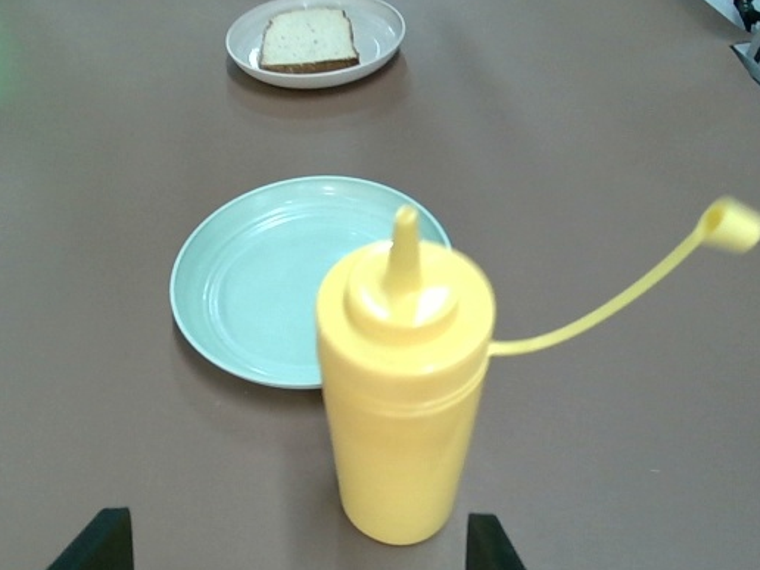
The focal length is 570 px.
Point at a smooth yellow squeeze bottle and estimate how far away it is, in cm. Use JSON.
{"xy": [405, 305], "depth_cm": 18.0}
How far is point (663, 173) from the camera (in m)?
0.481
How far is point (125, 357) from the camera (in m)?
0.393
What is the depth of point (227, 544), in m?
0.308
